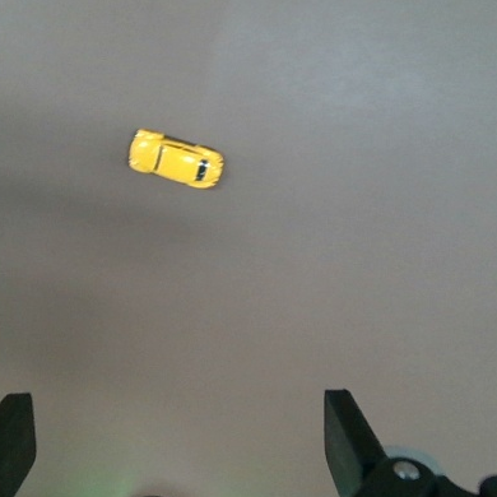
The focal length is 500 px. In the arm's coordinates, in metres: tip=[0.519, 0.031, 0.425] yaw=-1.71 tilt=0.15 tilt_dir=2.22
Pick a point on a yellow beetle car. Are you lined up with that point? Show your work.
Yellow beetle car: pixel (182, 162)
Going straight down, the gripper lands at: (239, 189)
Offset right in the image ≈ -0.060 m
Offset up in the image ≈ 0.036 m
Image right, in the arm's axes = (cos(yaw), sin(yaw)) = (cos(-1.71), sin(-1.71)) = (-0.139, -0.990)
Image up, in the arm's axes = (-sin(yaw), cos(yaw)) = (0.990, -0.139)
Move = offset right × image right + offset up × image up = -0.060 × (-0.139, -0.990) + 0.036 × (0.990, -0.139) = (0.044, 0.054) m
Goal = tip + move = (0.519, 0.031) + (0.044, 0.054) = (0.563, 0.085) m
Distance to move = √(0.044² + 0.054²) = 0.070 m
Lined up (within 0.02 m)? 0.070 ≥ 0.02, so no
